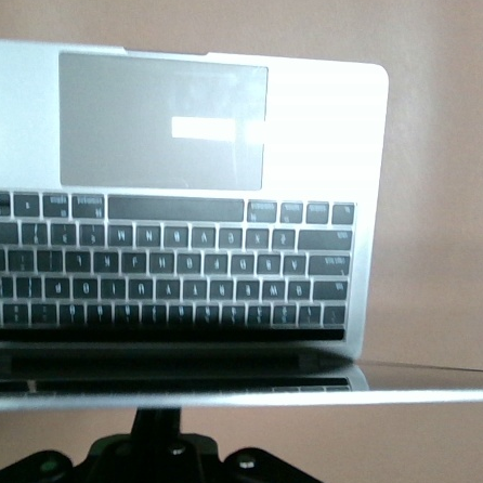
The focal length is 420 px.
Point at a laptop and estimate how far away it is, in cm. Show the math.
Position in the image: (134, 203)
Endpoints: (152, 52), (152, 354)
Span in the image = 354 - 52 = 302 px
True span ~ 20.4 cm
Depth = focal length * true span / span in the image = 420 * 20.4 / 302 = 28.4 cm
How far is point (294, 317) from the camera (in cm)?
30.6
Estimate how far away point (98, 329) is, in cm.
29.2
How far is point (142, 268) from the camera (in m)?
0.289
